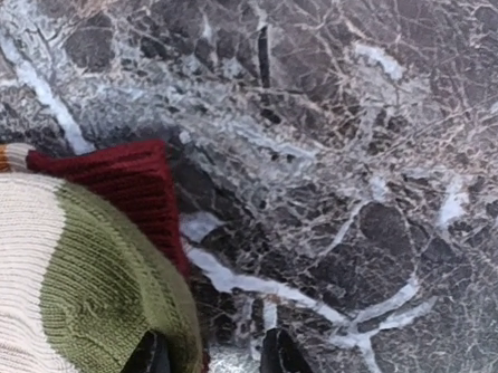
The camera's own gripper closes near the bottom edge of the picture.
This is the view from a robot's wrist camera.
Question: If I want the fingers aimed exactly at the sock seen at (18, 296), how do I shift them without going forward (cm)? Return JSON. Count right and down as positive.
Answer: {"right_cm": -5.6, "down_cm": -1.4}

Question: Say the depth of the sock seen at (18, 296). [cm] Return JSON.
Answer: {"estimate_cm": 9.6}

